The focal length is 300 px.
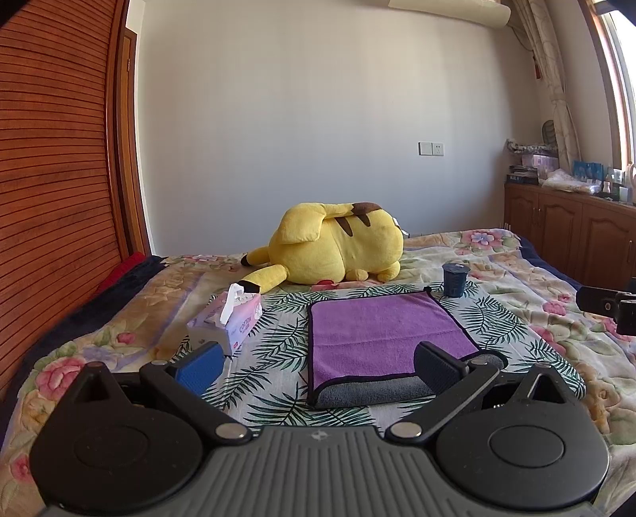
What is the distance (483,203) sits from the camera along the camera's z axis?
1.728 meters

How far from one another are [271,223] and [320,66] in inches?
40.56

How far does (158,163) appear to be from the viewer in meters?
1.612

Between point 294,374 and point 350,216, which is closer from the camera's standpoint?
point 294,374

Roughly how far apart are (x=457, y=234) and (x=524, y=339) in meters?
0.723

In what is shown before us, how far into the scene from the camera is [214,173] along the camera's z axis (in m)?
1.655

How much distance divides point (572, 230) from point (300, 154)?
1584 mm

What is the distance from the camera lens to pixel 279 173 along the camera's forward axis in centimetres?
167.1

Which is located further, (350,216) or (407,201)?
(407,201)

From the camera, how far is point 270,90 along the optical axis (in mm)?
1496

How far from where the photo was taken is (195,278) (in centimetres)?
82.6

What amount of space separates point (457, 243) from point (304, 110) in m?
1.162

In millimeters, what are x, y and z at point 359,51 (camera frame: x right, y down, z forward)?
(237, -1361, 1415)

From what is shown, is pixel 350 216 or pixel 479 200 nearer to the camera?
pixel 350 216

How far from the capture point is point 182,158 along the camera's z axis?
1612mm

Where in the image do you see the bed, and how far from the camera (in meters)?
[557, 318], 0.499 meters

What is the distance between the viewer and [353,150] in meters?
1.630

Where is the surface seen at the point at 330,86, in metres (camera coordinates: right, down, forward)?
(0.058, -1.109, 1.499)
